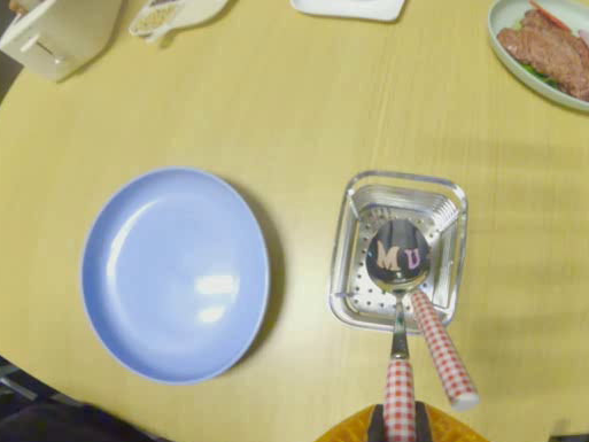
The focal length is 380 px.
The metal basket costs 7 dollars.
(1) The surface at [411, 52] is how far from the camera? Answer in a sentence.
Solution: The estimated depth of the surface at [411, 52] from the camera is 14.2 in.
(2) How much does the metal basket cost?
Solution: The metal basket costs 7 dollars.
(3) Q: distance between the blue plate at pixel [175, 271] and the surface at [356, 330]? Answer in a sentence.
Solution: Measured in 3D, the distance from the blue plate at pixel [175, 271] to the surface at [356, 330] is 7.2 in.
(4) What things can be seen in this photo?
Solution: There is a table, a round blue plate, a metal basket with holes, utensils with red and white checkered handles, a dish of meat, and some white dishes.
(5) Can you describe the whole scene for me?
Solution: The camera looks down at a light wooden table with several dishes and containers on it. A utensil with a checkered handle is held over a metal container with holes in its base. More tableware sits around the edges of the view, including a dish of what looks like meat.
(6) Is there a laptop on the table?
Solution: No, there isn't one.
